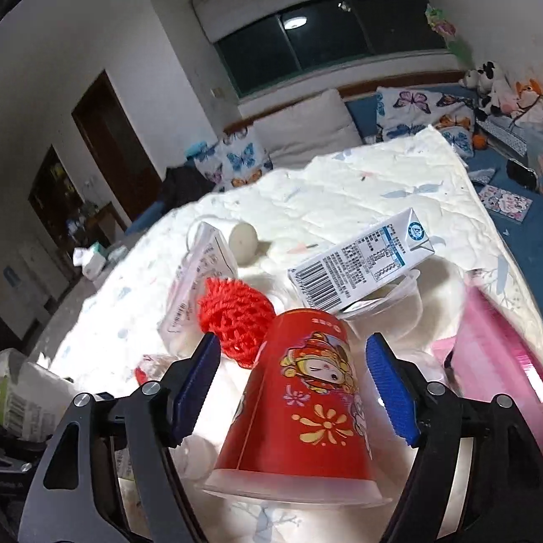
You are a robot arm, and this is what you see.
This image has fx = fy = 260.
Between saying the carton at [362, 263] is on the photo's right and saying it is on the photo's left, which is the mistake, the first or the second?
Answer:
the second
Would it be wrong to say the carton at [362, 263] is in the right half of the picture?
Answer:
no
